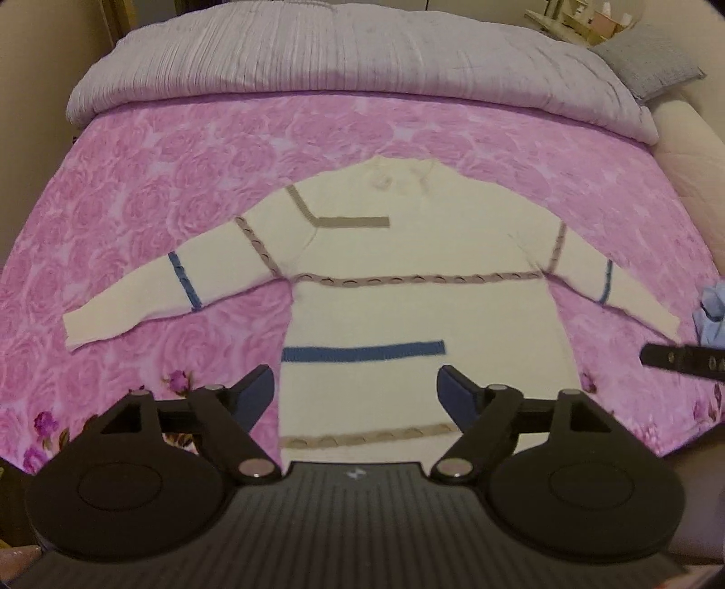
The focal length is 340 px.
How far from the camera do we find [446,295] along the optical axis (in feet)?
1.635

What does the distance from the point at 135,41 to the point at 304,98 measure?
69.1cm

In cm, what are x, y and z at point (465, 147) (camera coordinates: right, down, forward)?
(25.0, -32.5, 69.8)

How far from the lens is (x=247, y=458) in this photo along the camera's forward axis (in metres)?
0.064

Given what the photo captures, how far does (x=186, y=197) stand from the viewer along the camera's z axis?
58.3cm

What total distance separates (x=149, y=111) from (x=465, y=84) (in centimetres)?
86.5

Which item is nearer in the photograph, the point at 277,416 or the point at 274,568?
the point at 274,568

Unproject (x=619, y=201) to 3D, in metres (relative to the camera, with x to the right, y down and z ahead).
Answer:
(0.699, -0.234, 0.674)

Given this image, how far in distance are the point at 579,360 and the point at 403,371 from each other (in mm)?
307

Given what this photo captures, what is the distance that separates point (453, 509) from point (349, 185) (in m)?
0.599

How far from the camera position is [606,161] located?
751mm

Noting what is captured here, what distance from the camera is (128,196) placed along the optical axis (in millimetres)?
577

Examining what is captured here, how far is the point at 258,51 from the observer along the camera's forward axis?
70.1 cm

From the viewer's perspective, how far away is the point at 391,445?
15.21 inches

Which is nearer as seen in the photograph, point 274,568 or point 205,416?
point 274,568

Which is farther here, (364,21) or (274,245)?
(364,21)

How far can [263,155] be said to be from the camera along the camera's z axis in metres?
0.647

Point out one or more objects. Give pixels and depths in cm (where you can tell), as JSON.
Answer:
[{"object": "cream sweater", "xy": [399, 308], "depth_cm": 48.2}, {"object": "folded grey duvet", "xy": [340, 59], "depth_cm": 71.1}, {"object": "grey cushion", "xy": [653, 68]}, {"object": "pink rose bedspread", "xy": [136, 204], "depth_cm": 56.9}]
